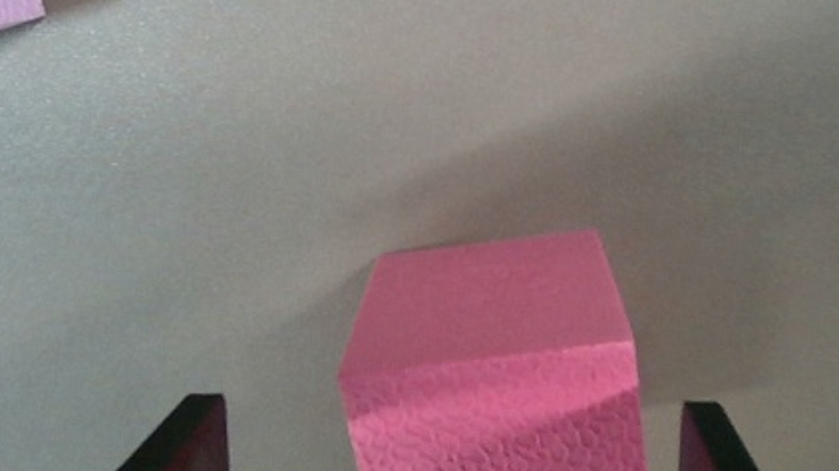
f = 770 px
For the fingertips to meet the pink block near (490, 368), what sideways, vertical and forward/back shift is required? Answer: 0.8 centimeters right, 1.9 centimeters up, 1.0 centimeters back
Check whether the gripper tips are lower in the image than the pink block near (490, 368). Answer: yes
